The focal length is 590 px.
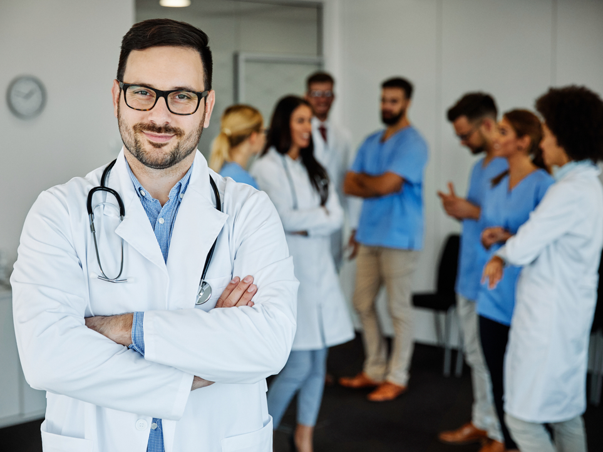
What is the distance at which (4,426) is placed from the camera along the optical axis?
3.07 metres

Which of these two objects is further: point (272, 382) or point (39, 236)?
point (272, 382)

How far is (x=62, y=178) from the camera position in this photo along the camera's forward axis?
358cm

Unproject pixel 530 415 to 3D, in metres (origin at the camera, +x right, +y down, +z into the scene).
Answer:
(0.82, 0.68, 2.11)

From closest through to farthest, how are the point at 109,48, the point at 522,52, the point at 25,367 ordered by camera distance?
the point at 25,367
the point at 109,48
the point at 522,52

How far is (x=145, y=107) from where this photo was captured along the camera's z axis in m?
1.21

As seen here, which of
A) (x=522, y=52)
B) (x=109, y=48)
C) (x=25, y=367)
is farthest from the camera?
(x=522, y=52)

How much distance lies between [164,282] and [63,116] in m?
2.70

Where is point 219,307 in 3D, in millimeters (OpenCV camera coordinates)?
(-174, 174, 1259)

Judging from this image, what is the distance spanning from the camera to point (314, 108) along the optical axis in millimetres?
4121

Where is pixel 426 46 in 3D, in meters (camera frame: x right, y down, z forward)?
(0.97, -1.40, 4.60)

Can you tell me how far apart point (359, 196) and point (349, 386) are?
1226 millimetres

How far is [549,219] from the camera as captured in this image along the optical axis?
2.07m

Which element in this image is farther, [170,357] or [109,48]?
[109,48]

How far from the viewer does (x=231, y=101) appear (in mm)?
4688

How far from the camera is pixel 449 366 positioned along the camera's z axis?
409cm

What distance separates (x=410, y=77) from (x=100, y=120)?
243cm

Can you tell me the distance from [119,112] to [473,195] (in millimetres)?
2453

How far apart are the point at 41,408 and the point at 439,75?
11.6 ft

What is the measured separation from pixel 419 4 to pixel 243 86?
4.99 ft

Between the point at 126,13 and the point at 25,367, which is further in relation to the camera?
the point at 126,13

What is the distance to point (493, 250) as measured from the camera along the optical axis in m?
2.61

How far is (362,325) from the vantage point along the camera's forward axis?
157 inches
